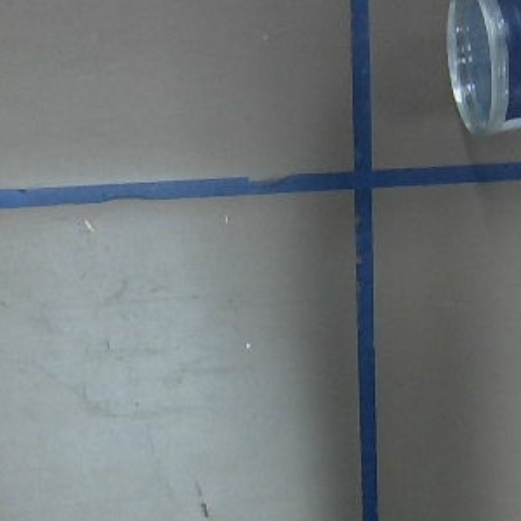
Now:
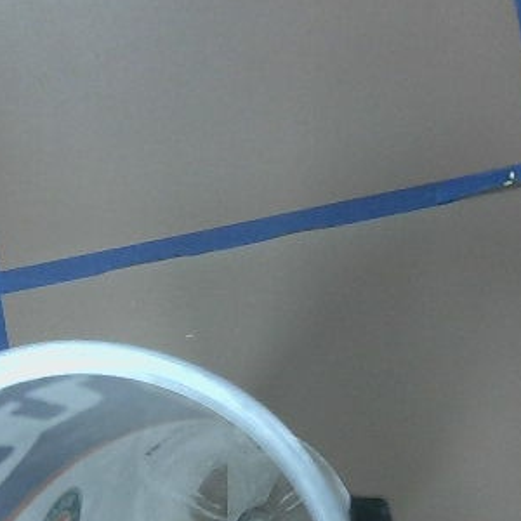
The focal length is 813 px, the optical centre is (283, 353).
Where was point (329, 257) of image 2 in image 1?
out of view
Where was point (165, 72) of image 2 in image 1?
out of view
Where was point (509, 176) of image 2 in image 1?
out of view
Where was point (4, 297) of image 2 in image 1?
out of view
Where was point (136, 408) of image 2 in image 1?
out of view
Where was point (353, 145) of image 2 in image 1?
out of view
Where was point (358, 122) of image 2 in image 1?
out of view
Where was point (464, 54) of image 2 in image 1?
out of view
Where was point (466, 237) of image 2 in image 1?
out of view
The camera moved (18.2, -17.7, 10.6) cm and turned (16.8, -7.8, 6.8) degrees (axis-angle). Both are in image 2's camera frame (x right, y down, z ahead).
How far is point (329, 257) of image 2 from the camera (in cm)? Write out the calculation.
Match in image 1: out of view, so can't triangulate
Depth by eye ≈ 34.7 cm
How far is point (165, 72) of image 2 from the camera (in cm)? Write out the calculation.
Match in image 1: out of view, so can't triangulate
Depth by eye ≈ 35.5 cm
